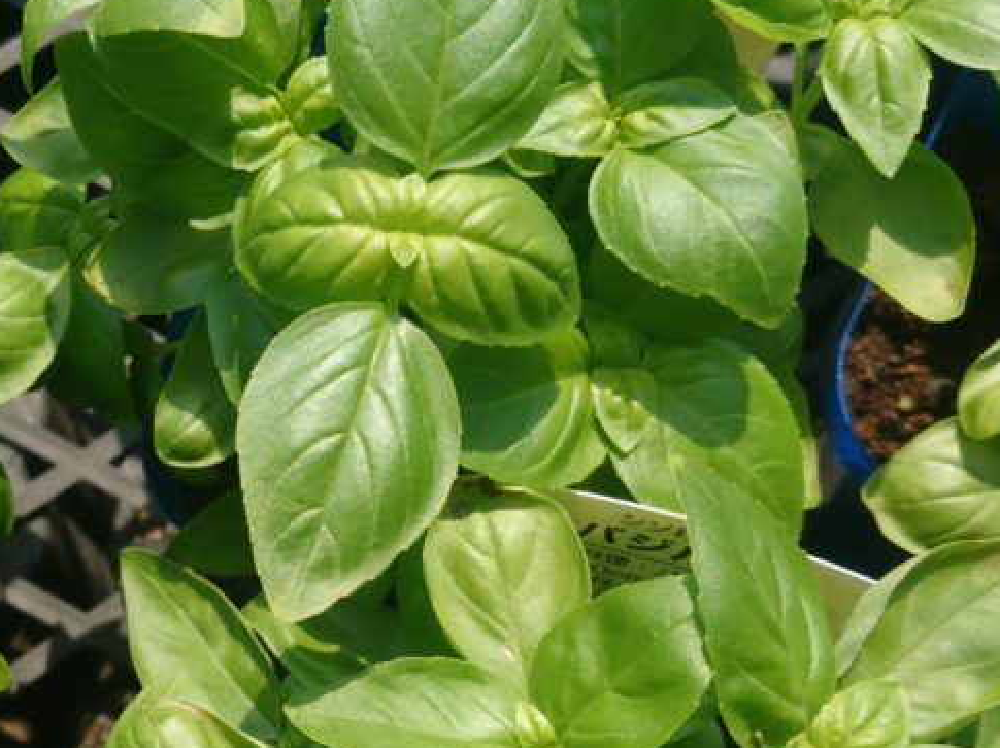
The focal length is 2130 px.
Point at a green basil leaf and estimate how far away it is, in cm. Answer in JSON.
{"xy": [343, 450], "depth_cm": 36.8}
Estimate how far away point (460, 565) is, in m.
0.385
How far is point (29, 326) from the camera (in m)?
0.429
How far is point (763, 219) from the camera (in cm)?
37.4
